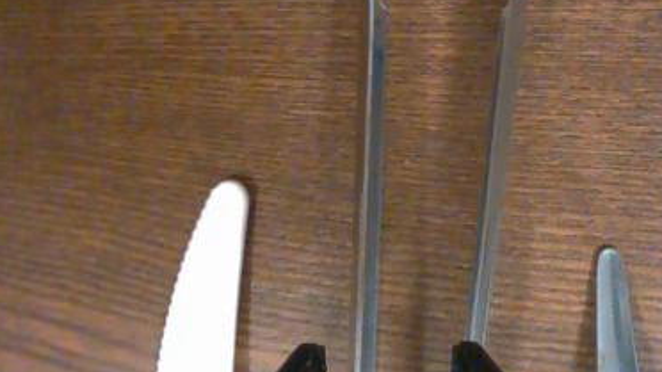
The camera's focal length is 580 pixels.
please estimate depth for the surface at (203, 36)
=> Approximately 165 mm.
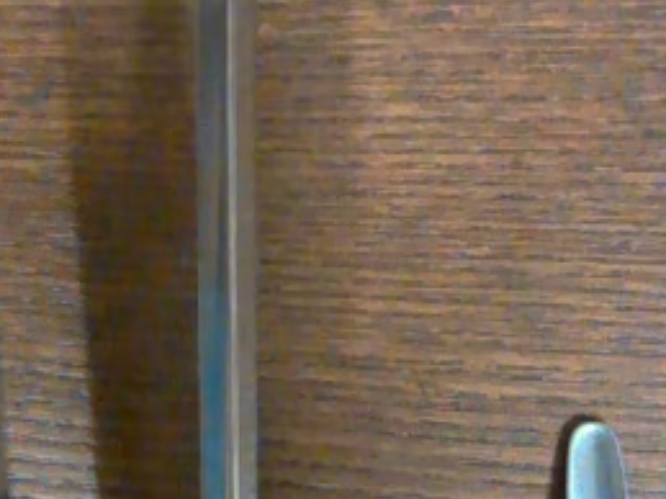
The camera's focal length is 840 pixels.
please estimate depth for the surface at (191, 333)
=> Approximately 104 mm.
